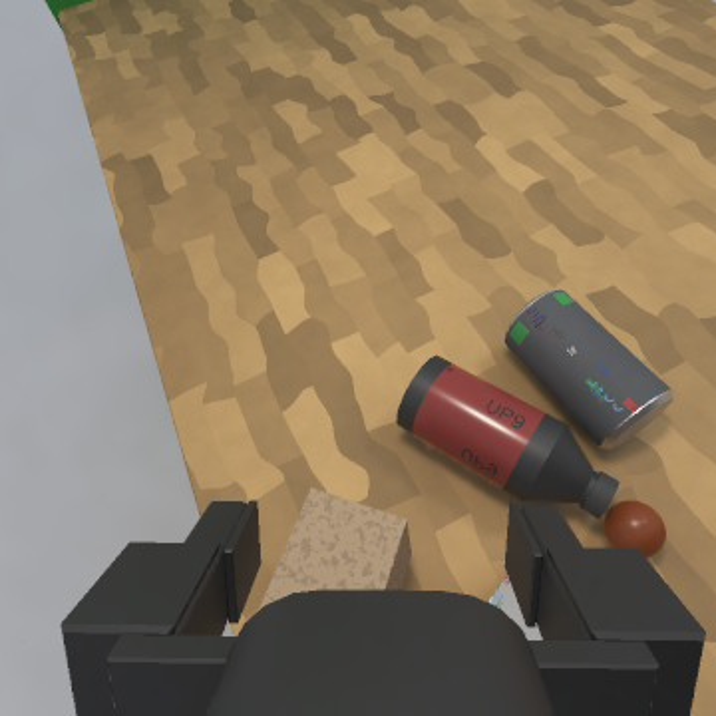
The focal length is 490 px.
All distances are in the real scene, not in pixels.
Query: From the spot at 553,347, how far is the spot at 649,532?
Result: 14.2 centimeters
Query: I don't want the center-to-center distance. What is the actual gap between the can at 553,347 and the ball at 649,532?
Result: 3.9 centimeters
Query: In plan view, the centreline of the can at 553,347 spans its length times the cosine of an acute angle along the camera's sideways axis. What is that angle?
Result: 61°
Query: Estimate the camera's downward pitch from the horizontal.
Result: 57°
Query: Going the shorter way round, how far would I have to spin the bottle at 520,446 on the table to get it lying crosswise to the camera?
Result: 37°
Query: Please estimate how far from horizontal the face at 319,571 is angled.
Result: 0°
